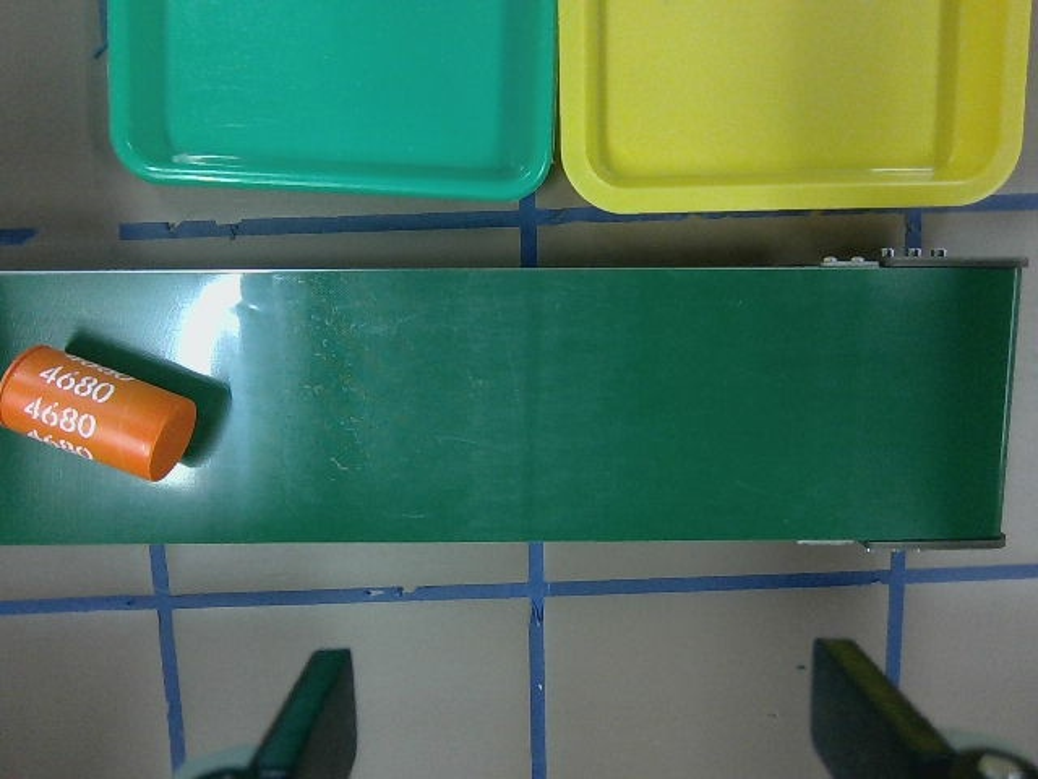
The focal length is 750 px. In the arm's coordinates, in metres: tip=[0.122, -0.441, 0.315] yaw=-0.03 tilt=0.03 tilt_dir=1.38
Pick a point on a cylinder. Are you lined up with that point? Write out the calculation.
Cylinder: pixel (67, 401)
Spot straight below the gripper: (543, 459)
Error right in the image ≈ -0.241 m
Error up in the image ≈ 0.039 m
Image right, in the arm's axes = (cos(yaw), sin(yaw)) = (cos(-0.03), sin(-0.03)) = (1.000, -0.030)
Image up, in the arm's axes = (-sin(yaw), cos(yaw)) = (0.030, 1.000)
Move = error right × image right + error up × image up = -0.241 × (1.000, -0.030) + 0.039 × (0.030, 1.000) = (-0.240, 0.046) m
Goal = tip + move = (0.122, -0.441) + (-0.240, 0.046) = (-0.118, -0.395) m
Distance to move = √((-0.240)² + 0.046²) = 0.244 m
Lined up (within 0.02 m)? 0.244 ≥ 0.02, so no
